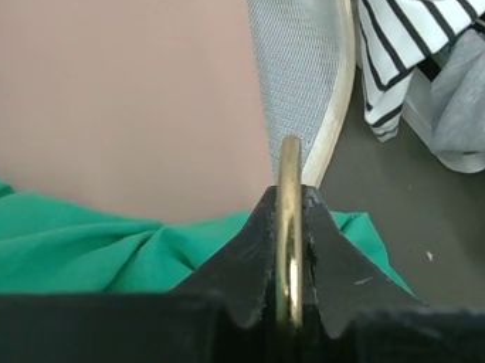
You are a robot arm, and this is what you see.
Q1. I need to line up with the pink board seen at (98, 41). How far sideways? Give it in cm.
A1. 14.9 left

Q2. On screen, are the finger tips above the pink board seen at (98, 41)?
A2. no

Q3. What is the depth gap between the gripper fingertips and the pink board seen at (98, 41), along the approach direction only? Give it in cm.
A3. 24.0

